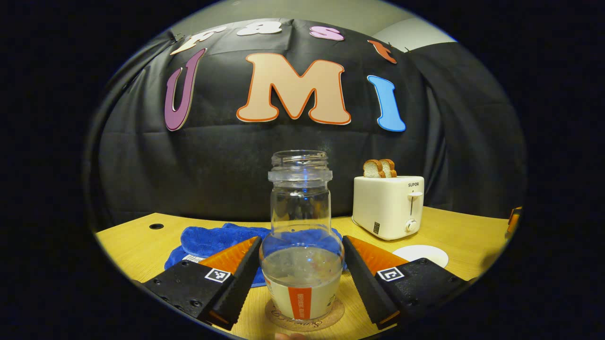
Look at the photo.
As seen in the photo, which lies farther from the camera: the spot at pixel <386, 182> or the spot at pixel <272, 122>? Answer: The spot at pixel <272, 122>
As seen in the photo, which lies farther from the camera: the spot at pixel <425, 143> or the spot at pixel <234, 72>? Answer: The spot at pixel <425, 143>
As seen in the photo, which lies farther from the camera: the spot at pixel <348, 136> or the spot at pixel <227, 225>? Answer: The spot at pixel <348, 136>
Say how far the spot at pixel <348, 136> is from the spot at pixel <372, 225>. Report lengths in centimetres. Answer: 30.6 cm
What is the distance between the spot at pixel <227, 225> and the spot at pixel <386, 182>, measured point to point? Report lengths in centimetres. Answer: 41.7 cm
What's the distance to the spot at pixel <372, 225> from the camera position? Report lengths in centimetres. Answer: 32.5 cm
